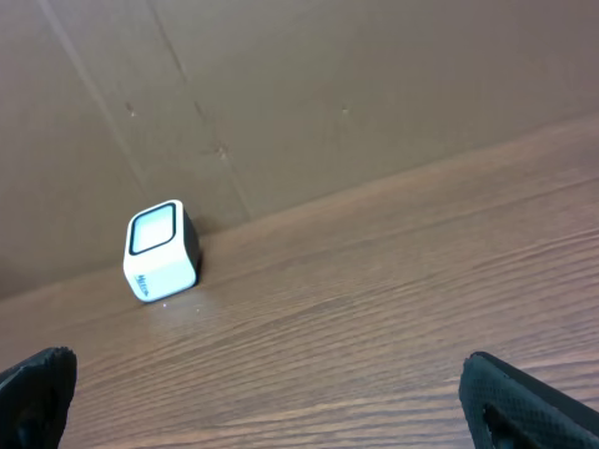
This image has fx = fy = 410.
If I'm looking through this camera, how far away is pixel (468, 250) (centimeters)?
~40.4 centimeters
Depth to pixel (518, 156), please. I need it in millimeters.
~526 millimeters
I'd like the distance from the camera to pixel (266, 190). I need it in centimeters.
~63.0 centimeters
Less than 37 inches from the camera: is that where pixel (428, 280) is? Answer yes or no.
yes
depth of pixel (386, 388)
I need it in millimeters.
~300 millimeters
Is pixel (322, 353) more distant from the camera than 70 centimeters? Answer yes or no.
no
